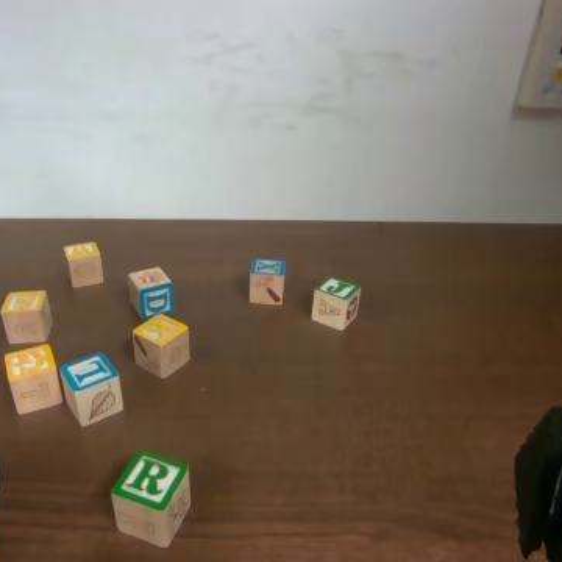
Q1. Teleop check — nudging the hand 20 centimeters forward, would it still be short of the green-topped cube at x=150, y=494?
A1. no

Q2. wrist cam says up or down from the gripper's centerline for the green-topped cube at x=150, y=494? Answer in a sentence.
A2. From the wrist cam's viewpoint, getting the tool on the green-topped cube at x=150, y=494 means going down.

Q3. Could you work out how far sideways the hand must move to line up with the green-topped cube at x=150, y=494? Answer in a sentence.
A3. Measured sideways from the fingers, the position of the green-topped cube at x=150, y=494 is 4.1 centimeters to the left.

